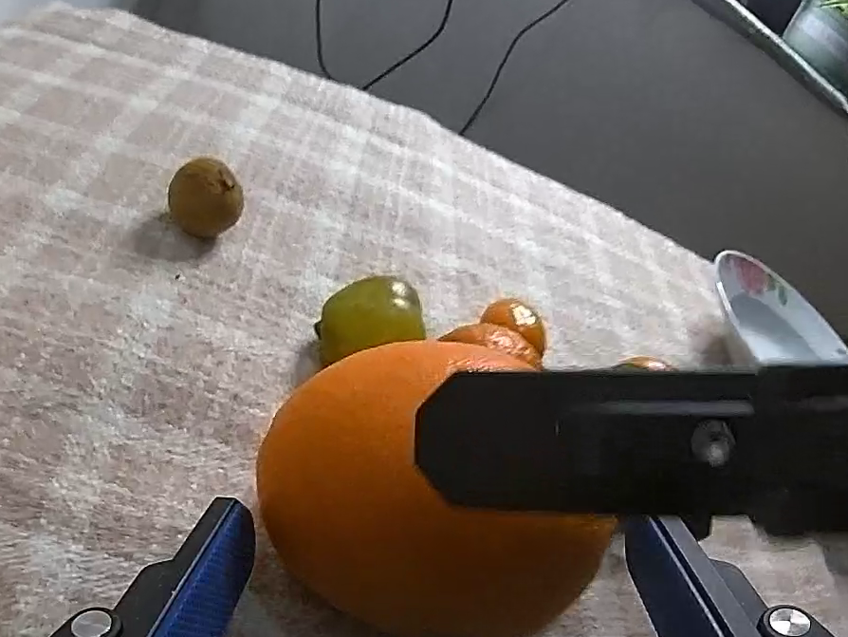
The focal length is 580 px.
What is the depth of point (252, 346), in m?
0.165
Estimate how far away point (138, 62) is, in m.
0.236
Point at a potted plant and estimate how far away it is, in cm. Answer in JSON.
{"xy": [843, 28], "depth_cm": 55.2}
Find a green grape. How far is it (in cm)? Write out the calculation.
Position in the image: (375, 311)
Endpoints: (315, 329), (419, 301)
Size in pixels = √((419 − 315)² + (329 − 301)²) = 108 px
True size ≈ 3.2 cm
Depth = focal length × true size ÷ size in pixels = 580 × 3.2 ÷ 108 = 17.2 cm
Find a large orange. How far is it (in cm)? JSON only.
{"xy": [354, 516], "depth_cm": 9.8}
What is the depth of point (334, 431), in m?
0.105
